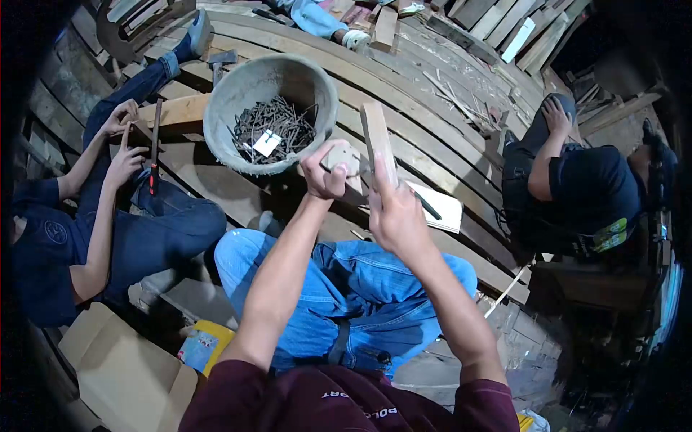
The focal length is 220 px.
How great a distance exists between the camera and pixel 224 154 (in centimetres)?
36.6

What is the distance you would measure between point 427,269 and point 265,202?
56.5 cm

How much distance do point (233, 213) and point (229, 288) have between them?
268mm

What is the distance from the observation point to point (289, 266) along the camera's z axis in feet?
1.039

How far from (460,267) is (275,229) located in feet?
1.355

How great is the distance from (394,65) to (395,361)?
1.079 meters

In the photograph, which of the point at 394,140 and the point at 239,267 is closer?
the point at 239,267

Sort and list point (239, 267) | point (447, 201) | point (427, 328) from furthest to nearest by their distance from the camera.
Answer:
point (447, 201), point (427, 328), point (239, 267)

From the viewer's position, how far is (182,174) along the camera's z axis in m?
0.535

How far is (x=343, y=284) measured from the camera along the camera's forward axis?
52.9cm

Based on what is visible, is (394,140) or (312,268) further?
(394,140)

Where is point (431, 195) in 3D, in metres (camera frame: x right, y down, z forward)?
(0.238, -0.054, 0.628)

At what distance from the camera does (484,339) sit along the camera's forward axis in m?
0.255

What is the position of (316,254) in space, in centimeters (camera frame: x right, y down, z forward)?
(-8.3, 9.6, 52.3)

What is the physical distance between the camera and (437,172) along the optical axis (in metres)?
0.670

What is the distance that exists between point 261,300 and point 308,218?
0.146 m

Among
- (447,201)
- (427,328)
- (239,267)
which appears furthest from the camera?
(447,201)

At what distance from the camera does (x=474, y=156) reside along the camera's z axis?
70.5cm

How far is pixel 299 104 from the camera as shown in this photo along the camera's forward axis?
1.740 feet

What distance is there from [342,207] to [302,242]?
1.105 feet

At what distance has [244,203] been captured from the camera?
572mm

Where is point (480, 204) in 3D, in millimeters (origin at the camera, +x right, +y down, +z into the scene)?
(466, -34, 701)
